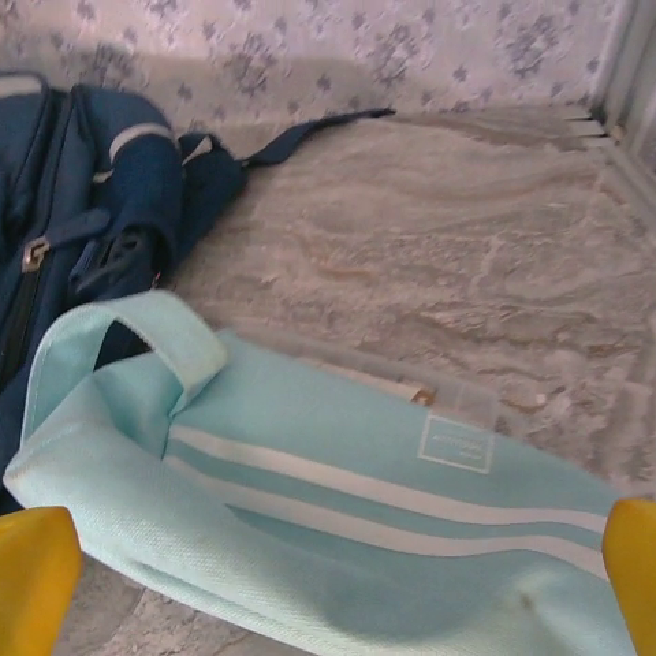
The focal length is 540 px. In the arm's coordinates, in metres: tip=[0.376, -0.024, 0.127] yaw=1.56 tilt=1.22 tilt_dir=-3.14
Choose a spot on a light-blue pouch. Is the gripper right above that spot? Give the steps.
Light-blue pouch: pixel (349, 506)
Where the gripper would land: (350, 620)
Error right in the image ≈ 0.001 m
Error up in the image ≈ 0.036 m
Image right, in the arm's axes = (cos(yaw), sin(yaw)) = (cos(1.56), sin(1.56)) = (0.011, 1.000)
Image up, in the arm's axes = (-sin(yaw), cos(yaw)) = (-1.000, 0.011)
Move = error right * image right + error up * image up = 0.001 * (0.011, 1.000) + 0.036 * (-1.000, 0.011) = (-0.036, 0.001) m
Goal = tip + move = (0.376, -0.024) + (-0.036, 0.001) = (0.340, -0.023) m
Distance to move = sqrt((-0.036)^2 + 0.001^2) = 0.036 m
Lined up (within 0.02 m)? 0.036 >= 0.02, so no
